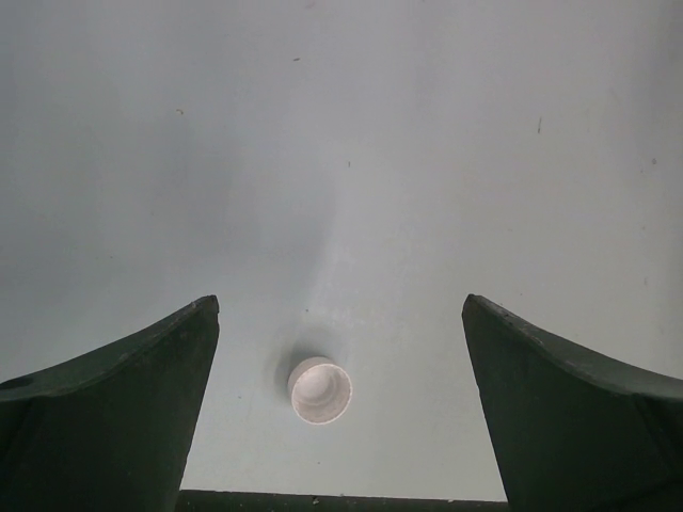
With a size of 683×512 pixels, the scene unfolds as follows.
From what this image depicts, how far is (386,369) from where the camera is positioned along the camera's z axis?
231 mm

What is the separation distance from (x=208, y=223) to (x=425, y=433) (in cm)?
16.9

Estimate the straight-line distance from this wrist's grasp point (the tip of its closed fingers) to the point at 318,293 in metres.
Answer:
0.065

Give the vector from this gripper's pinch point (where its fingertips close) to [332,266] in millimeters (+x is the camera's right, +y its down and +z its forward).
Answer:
(-5, -14, 65)

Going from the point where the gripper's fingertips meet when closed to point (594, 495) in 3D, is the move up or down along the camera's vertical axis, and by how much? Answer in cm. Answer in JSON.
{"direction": "down", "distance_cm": 2.5}

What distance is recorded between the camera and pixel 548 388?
8.8cm

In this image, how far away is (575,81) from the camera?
262 millimetres

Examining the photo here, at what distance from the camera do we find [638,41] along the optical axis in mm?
278

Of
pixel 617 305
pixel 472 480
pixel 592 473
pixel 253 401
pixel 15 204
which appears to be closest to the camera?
pixel 592 473

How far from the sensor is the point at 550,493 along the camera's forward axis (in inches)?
3.44

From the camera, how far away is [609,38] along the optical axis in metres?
0.269

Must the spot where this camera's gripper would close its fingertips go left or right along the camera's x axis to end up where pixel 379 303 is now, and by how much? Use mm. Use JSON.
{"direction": "right", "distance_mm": 20}

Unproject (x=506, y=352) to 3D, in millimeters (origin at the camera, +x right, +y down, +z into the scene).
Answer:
(42, 25, 109)

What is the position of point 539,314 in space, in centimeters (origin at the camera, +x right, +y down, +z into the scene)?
(12.5, 3.5, 26.6)

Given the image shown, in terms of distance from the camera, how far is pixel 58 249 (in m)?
0.172

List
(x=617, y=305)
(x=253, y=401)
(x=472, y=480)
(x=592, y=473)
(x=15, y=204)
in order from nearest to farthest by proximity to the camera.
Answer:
(x=592, y=473) → (x=15, y=204) → (x=253, y=401) → (x=472, y=480) → (x=617, y=305)

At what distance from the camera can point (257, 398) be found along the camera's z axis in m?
0.207

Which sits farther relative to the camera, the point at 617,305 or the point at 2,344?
the point at 617,305

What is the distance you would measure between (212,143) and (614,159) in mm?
258

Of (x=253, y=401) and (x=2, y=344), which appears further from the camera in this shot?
(x=253, y=401)

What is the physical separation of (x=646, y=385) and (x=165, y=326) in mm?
114

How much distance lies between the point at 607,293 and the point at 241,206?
25.3cm

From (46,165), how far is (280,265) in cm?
10.5

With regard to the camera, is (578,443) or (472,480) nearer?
(578,443)

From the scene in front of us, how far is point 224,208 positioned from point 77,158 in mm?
62

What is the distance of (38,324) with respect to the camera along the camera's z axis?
172 millimetres

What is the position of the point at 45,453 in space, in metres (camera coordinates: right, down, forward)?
(-0.046, 0.030, 0.064)
